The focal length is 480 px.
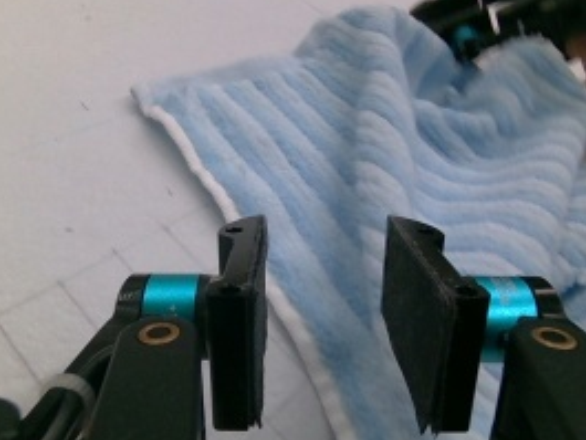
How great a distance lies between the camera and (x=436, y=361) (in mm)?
77

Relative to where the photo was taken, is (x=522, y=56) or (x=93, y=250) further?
(x=522, y=56)

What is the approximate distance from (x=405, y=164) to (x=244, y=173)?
64 mm

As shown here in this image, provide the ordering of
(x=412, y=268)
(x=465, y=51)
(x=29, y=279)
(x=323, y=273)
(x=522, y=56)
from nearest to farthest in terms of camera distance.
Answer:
(x=412, y=268)
(x=29, y=279)
(x=323, y=273)
(x=522, y=56)
(x=465, y=51)

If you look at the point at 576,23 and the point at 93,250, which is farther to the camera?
the point at 576,23

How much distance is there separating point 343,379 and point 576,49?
0.801 ft

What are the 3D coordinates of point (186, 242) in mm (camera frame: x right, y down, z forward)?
(-37, 8, 166)

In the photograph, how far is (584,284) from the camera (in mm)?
187

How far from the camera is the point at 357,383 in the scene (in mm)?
137

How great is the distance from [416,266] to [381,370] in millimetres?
67

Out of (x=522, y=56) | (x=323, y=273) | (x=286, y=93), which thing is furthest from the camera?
(x=522, y=56)

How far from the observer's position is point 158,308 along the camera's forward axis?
3.08 inches

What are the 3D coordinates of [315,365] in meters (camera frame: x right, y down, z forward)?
(0.007, 0.044, 0.145)

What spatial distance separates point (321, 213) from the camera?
183 mm

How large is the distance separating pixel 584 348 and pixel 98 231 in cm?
14.0

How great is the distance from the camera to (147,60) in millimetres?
231

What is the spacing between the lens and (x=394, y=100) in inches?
8.25

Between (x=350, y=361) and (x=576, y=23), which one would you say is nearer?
(x=350, y=361)

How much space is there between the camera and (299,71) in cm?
23.4

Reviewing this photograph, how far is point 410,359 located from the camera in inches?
3.51

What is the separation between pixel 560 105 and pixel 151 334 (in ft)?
0.77

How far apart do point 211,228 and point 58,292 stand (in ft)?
0.18

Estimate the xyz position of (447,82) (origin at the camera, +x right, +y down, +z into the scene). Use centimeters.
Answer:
(8.2, -7.3, 25.9)
